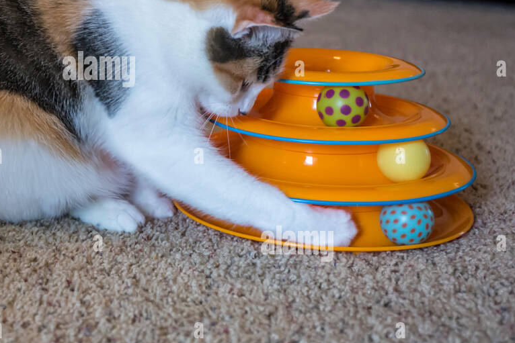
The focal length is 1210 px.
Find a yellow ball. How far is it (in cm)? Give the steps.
Location: (404, 160)
Edges: (378, 162), (429, 159)
Size in pixels = sqrt((429 - 378)^2 + (162 - 159)^2) = 51 px
Physical size ≈ 4.2 cm
Depth = focal length * physical size / size in pixels = 1210 * 4.2 / 51 = 99.6 cm
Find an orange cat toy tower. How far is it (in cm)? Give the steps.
Location: (349, 151)
Edges: (218, 119), (469, 209)
Size in pixels = sqrt((469 - 218)^2 + (209 - 119)^2) = 267 px
Physical size ≈ 22.1 cm
Depth = focal length * physical size / size in pixels = 1210 * 22.1 / 267 = 100.2 cm
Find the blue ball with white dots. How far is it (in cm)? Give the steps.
Location: (407, 223)
Edges: (378, 223), (434, 223)
Size in pixels = 434 - 378 = 56 px
Physical size ≈ 4.5 cm
Depth = focal length * physical size / size in pixels = 1210 * 4.5 / 56 = 97.2 cm
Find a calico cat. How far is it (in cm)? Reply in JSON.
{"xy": [74, 107], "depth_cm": 101.0}
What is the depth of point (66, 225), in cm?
103.8
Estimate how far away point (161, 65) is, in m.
0.972
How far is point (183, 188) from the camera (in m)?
0.978
